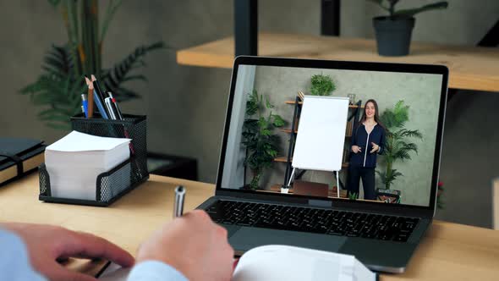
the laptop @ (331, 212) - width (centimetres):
30
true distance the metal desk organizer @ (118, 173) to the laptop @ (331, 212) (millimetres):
311
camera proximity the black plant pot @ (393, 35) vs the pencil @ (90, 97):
pencil
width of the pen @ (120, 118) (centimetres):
1
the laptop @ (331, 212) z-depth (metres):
1.42
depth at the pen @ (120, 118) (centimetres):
156
